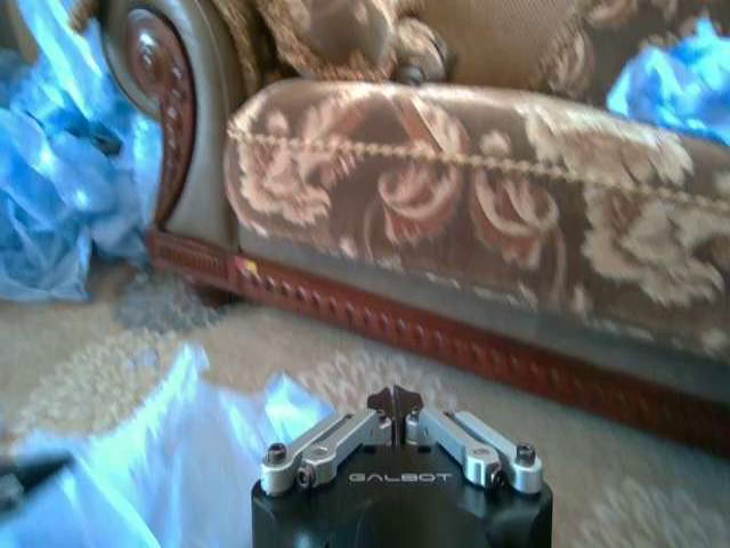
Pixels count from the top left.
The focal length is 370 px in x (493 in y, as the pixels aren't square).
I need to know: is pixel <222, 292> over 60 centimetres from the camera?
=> Yes.
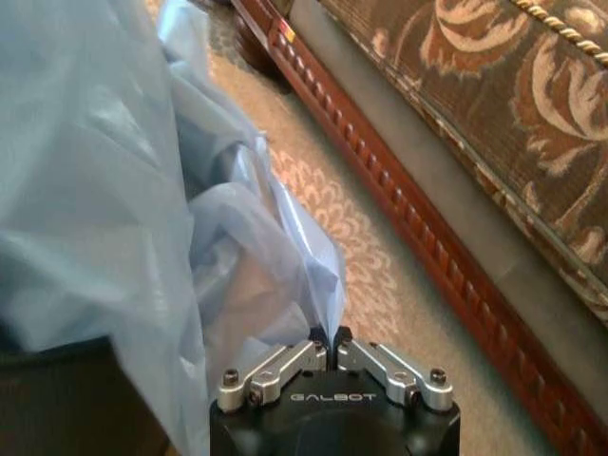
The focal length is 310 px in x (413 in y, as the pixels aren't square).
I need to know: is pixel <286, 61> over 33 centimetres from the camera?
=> Yes.
